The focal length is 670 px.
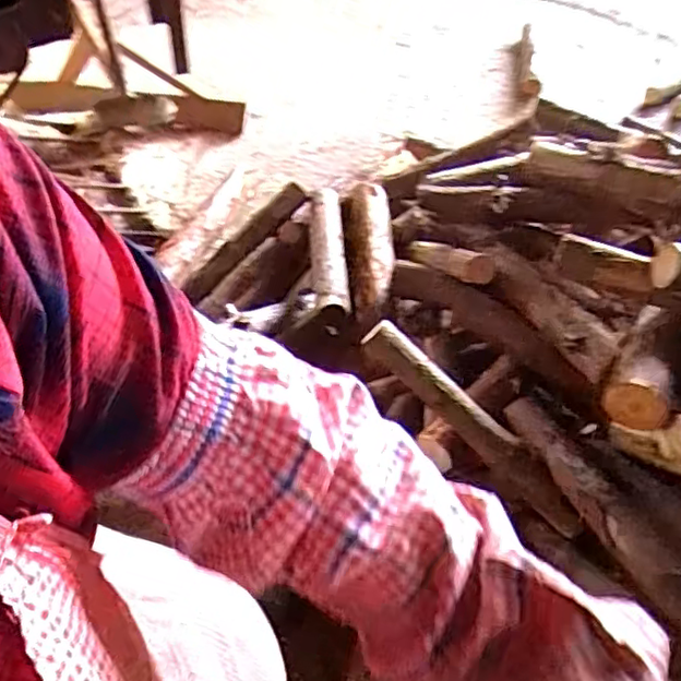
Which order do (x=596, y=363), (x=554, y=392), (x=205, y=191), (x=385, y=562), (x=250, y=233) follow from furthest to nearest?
1. (x=205, y=191)
2. (x=250, y=233)
3. (x=554, y=392)
4. (x=596, y=363)
5. (x=385, y=562)

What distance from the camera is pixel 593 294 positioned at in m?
1.293

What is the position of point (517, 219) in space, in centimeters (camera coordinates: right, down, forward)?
(42.5, -28.9, 160.0)

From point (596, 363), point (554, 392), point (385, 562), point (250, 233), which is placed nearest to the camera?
point (385, 562)

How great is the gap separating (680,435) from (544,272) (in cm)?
39.0

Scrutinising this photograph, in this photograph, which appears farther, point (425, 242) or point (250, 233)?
point (250, 233)

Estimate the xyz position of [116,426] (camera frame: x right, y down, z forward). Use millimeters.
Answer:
(-85, 33, 254)

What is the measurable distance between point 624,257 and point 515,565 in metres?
0.969

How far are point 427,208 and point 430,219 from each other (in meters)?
0.050

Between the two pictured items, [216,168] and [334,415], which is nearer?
[334,415]

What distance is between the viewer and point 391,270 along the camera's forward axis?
1703 mm

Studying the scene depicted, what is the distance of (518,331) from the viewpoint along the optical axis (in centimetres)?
144.8

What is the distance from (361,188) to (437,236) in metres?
0.417

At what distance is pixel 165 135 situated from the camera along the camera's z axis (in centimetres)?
250.0

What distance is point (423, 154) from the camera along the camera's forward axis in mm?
2292

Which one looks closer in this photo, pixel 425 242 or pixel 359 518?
pixel 359 518

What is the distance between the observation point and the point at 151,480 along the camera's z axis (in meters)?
0.271

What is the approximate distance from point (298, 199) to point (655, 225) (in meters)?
0.972

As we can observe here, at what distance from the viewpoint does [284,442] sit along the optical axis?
0.928 ft

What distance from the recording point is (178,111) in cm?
260.1

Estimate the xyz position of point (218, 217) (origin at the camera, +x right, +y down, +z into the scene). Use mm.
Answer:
(-385, -389, 2110)

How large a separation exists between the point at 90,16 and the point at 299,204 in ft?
3.377

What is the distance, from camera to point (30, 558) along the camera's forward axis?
228 millimetres
